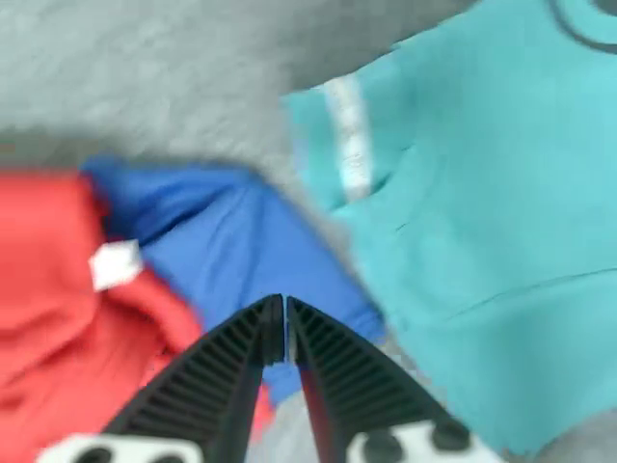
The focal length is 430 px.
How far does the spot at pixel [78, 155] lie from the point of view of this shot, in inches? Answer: Roughly 8.2 inches.
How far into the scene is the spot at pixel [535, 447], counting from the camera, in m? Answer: Maybe 0.234 meters.
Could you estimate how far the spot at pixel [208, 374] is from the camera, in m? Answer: The camera is 0.095 meters from the spot at pixel [208, 374].
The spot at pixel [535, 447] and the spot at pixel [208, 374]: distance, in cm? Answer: 21.7 centimeters
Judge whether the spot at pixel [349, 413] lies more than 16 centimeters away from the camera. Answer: No.
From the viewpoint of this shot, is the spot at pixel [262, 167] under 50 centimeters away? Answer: Yes.
